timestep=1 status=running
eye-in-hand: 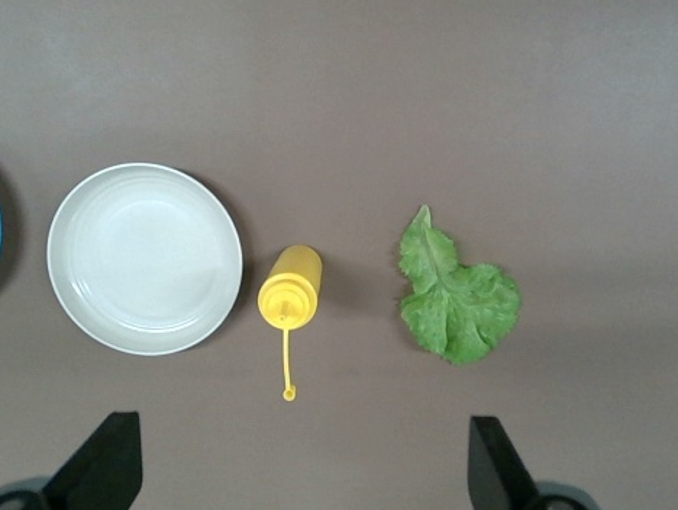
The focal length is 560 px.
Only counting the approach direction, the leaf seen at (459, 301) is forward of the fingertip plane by 16.2 in.
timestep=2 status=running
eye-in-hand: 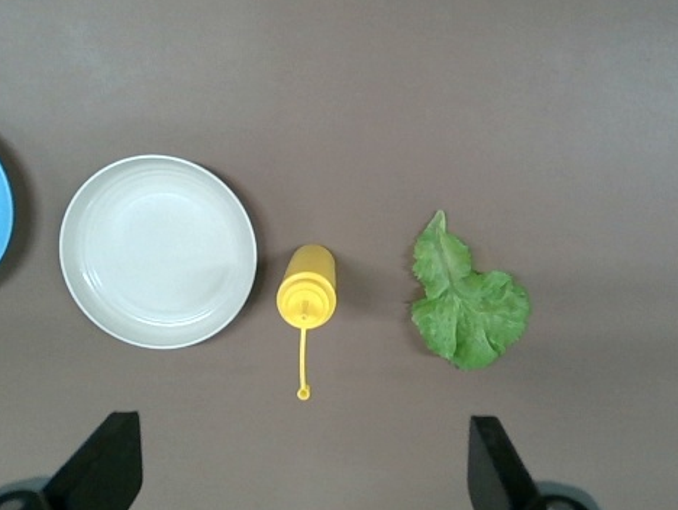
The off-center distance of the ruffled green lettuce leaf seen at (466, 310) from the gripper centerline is 5.5 in to the right.
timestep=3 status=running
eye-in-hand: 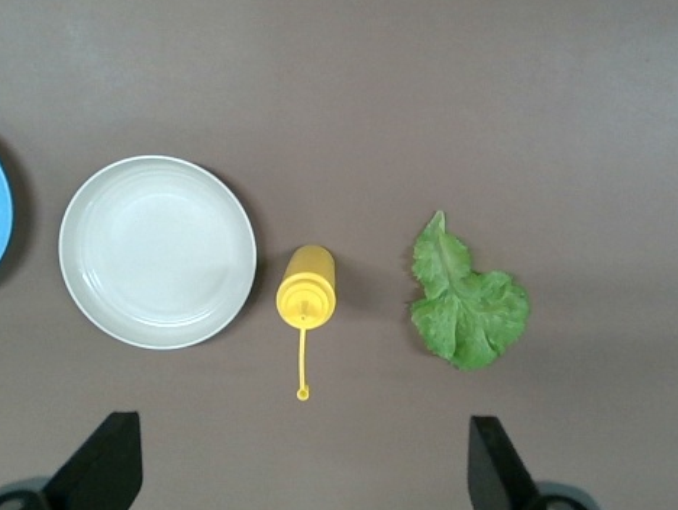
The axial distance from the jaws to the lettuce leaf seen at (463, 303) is 16.3 in.
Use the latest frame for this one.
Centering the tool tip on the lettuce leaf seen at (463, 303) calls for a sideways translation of 5.4 in to the right.
